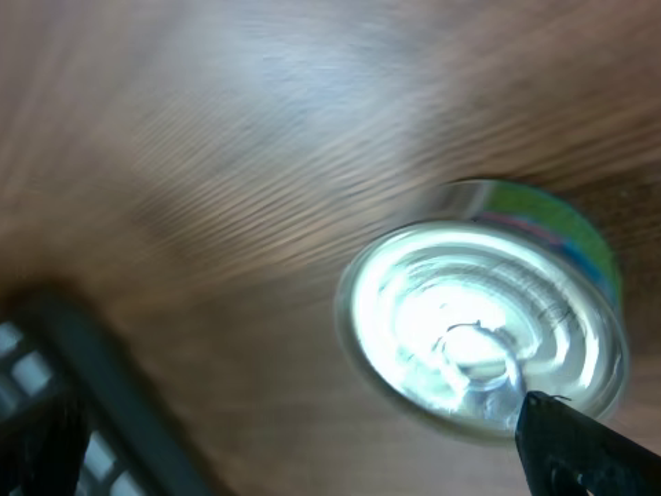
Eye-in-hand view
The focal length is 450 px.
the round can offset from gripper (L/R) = 0.045 meters to the right
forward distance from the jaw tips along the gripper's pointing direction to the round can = 0.025 meters
